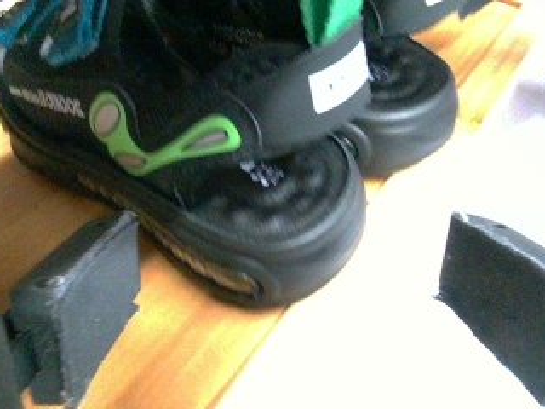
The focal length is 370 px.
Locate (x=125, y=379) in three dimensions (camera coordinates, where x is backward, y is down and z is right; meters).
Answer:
(-0.118, 0.057, -0.048)

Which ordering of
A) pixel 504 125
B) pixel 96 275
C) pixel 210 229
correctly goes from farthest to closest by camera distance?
pixel 504 125
pixel 210 229
pixel 96 275

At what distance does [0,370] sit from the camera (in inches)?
2.13

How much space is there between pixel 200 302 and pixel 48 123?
84 mm

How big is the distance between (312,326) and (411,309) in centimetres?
3.9

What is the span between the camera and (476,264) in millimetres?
84

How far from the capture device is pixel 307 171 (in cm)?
13.3

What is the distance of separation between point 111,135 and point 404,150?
11.5 cm

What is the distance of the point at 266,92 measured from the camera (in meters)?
0.095

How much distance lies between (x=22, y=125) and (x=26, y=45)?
0.095 ft

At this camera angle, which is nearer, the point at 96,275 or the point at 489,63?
the point at 96,275

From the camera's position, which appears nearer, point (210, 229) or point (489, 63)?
point (210, 229)

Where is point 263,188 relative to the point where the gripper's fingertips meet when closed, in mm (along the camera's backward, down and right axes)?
(-15, -13, -8)

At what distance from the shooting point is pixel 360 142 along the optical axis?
0.152 m

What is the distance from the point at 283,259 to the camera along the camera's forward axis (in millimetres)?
120

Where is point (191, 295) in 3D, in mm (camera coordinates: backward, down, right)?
(-135, 34, -30)

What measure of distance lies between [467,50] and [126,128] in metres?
0.216

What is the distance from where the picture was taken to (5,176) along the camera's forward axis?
16.0cm

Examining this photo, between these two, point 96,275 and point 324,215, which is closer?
point 96,275

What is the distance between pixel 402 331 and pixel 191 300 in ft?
0.256

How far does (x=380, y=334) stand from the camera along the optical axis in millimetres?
136

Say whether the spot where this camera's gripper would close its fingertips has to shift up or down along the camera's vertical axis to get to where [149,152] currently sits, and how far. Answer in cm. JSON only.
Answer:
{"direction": "up", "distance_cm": 2.3}

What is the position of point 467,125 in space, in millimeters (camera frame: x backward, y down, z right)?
(-199, -42, 103)

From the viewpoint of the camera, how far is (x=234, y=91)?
95 millimetres

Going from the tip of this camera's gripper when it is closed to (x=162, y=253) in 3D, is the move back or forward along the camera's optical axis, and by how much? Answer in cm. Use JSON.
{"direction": "forward", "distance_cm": 3.0}

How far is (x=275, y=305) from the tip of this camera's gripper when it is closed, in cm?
3.4

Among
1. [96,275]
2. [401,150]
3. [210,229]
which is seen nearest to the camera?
[96,275]
